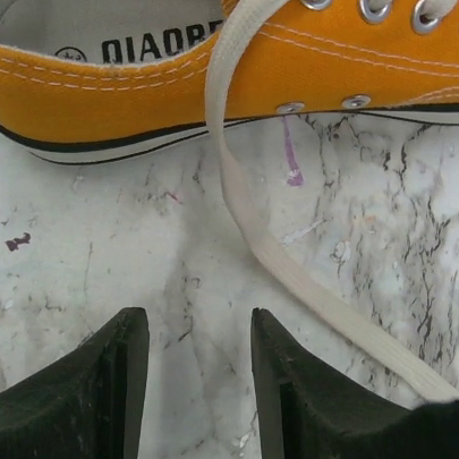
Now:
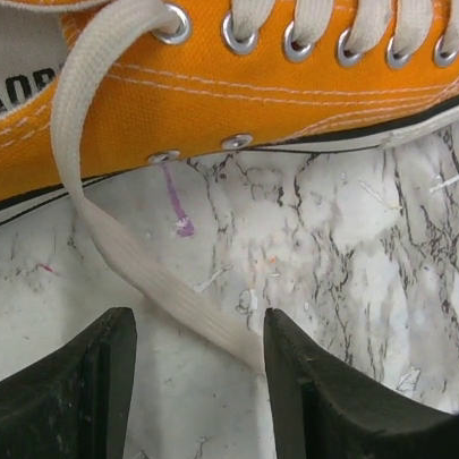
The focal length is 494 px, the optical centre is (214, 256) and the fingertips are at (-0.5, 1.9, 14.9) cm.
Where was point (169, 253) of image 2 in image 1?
[278, 198]
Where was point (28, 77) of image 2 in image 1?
[182, 31]
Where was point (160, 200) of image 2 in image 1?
[277, 150]
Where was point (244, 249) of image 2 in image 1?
[345, 205]
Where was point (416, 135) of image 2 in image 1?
out of view
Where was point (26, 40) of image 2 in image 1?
out of view
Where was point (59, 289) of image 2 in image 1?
[180, 215]
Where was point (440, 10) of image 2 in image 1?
out of view
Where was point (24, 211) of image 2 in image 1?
[164, 144]
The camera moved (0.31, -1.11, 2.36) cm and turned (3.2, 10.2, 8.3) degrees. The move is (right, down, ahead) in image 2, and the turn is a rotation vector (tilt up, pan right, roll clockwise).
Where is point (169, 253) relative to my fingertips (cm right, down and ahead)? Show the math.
In image 1: (278, 198)
Lens distortion: small
With the camera's turn undone = (278, 198) rotated by (-3.2, -10.2, -8.3) degrees = (183, 224)
Disparity in y = 224 − 253 = -29 px
Pixels from centre = 224 − 256 = -32 px
Depth = (focal length × move down − pixels from centre × move ahead) ÷ disparity = (494 × (-1.11) − (-32) × 2.36) ÷ (-29) = (-548.34 − (-75.52)) ÷ (-29) = -472.82 ÷ (-29) = 16.3 cm
Right of the camera = (x − centre x) × depth ÷ focal length = (169 − 214) × 16.3 ÷ 494 = -1.5 cm
Down from the camera = (y − centre y) × depth ÷ focal length = (253 − 256) × 16.3 ÷ 494 = -0.1 cm
Offset = (right, down, depth) − fingertips = (-1.5, -0.1, 16.3) − (-0.5, 1.9, 14.9) = (-1.0, -2.0, 1.4) cm
Would the fingertips close on that exact spot? no
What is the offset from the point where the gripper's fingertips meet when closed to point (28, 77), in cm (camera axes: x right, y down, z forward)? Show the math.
In image 1: (182, 31)
Lens distortion: small
With the camera's turn undone = (182, 31) rotated by (-3.2, -10.2, -8.3) degrees = (63, 70)
Disparity in x = 63 − 28 = 35 px
Pixels from centre = 63 − 214 = -151 px
Depth = (focal length × move right − pixels from centre × move ahead) ÷ disparity = (494 × 0.31 − (-151) × 2.36) ÷ 35 = (153.14 − (-356.36)) ÷ 35 = 509.5 ÷ 35 = 14.6 cm
Right of the camera = (x − centre x) × depth ÷ focal length = (28 − 214) × 14.6 ÷ 494 = -5.5 cm
Down from the camera = (y − centre y) × depth ÷ focal length = (77 − 256) × 14.6 ÷ 494 = -5.3 cm
Offset = (right, down, depth) − fingertips = (-5.5, -5.3, 14.6) − (-0.5, 1.9, 14.9) = (-5.0, -7.2, -0.3) cm
Would the fingertips close on that exact spot? no
